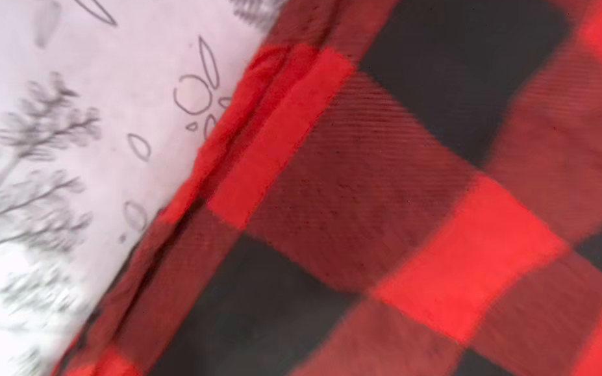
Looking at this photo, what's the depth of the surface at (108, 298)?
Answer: 10.5 cm.
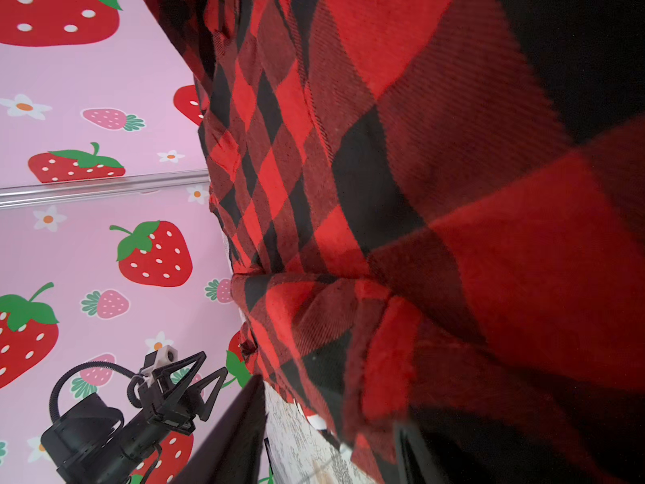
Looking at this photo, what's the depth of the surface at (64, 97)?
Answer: 46.4 cm.
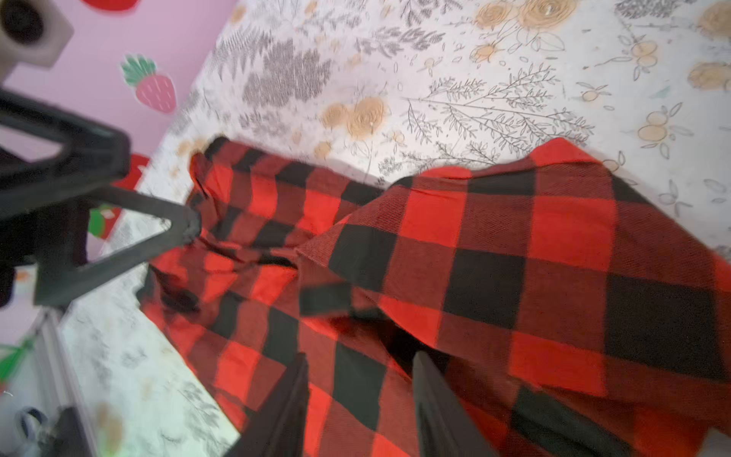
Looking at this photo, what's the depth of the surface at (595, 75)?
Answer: 18.5 cm.
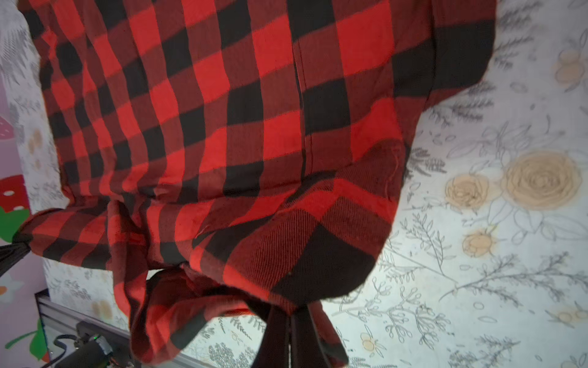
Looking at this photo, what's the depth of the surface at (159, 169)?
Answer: 28.3 cm.
